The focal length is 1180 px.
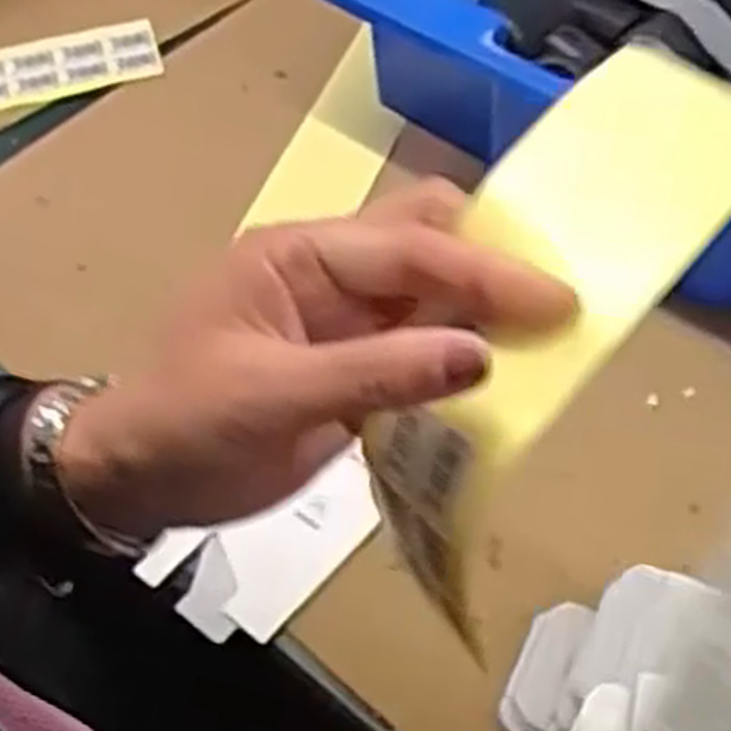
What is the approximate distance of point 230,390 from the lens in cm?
33.6

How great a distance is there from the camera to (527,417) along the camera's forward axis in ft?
1.10

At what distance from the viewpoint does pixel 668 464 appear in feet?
1.94

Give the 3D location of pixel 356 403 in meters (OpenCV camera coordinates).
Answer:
(-0.003, 0.011, 0.327)

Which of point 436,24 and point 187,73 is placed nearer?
point 436,24

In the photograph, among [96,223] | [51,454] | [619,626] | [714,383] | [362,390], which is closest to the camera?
[362,390]

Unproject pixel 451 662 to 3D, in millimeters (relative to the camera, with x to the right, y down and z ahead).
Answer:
(40, 138, 542)

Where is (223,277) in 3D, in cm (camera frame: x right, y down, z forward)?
(-4.2, -2.6, 34.9)

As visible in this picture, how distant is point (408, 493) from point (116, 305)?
0.36 metres

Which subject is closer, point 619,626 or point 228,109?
point 619,626

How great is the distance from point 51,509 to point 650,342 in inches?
14.60

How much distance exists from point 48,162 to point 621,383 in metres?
0.37

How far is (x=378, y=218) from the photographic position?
1.159 ft

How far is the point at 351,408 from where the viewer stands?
32.8 cm

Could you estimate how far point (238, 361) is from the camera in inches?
13.32

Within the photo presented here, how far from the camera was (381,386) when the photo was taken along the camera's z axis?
325 millimetres

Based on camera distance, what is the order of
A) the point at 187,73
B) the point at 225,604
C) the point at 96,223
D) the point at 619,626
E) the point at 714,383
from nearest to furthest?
the point at 619,626 → the point at 225,604 → the point at 714,383 → the point at 96,223 → the point at 187,73

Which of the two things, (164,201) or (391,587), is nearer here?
(391,587)

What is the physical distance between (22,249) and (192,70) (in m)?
0.17

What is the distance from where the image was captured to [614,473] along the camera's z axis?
0.59m

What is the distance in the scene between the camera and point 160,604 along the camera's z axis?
55.1 cm

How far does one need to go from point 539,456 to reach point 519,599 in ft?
0.27

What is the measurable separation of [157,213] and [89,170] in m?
0.06
